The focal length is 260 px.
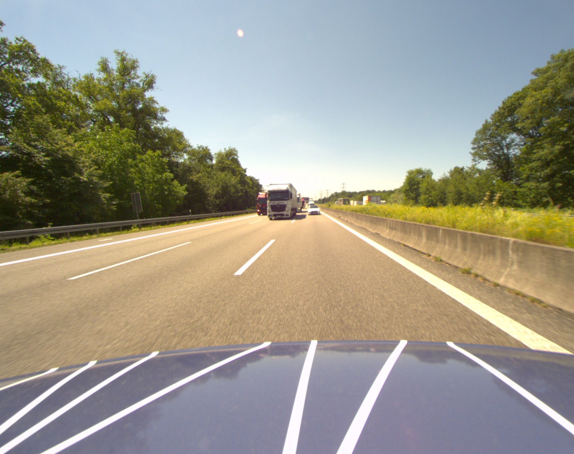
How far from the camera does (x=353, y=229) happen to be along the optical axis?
15649 millimetres

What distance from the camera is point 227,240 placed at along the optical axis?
13.3 metres

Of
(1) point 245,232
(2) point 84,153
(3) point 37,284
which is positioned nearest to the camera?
(3) point 37,284

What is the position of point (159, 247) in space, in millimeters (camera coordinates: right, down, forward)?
(-5500, 832, 12347)

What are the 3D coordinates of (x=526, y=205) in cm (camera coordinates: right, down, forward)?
(3731, -330, 3709)

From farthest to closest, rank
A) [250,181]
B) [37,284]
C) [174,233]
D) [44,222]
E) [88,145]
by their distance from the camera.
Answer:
[250,181], [88,145], [44,222], [174,233], [37,284]

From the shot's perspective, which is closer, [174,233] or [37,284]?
[37,284]

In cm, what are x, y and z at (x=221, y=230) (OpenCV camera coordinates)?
(-436, 22, 1882)

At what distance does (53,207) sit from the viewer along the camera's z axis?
21713 mm

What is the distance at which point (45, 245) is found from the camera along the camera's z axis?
1616cm

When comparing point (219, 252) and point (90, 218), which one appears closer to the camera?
point (219, 252)

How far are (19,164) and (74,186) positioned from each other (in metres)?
4.32

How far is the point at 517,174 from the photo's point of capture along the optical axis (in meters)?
70.4

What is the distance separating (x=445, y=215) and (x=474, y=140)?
7589 centimetres

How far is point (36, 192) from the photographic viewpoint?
2002cm

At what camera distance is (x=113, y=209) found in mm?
29972

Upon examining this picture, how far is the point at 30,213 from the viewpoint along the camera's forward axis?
19.4 metres

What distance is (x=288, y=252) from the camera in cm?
951

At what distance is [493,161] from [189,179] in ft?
259

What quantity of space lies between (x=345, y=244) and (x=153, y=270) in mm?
6584

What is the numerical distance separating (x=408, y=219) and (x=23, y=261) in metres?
13.9

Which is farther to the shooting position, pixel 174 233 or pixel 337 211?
pixel 337 211

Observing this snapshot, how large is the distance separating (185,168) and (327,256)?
45.4 m
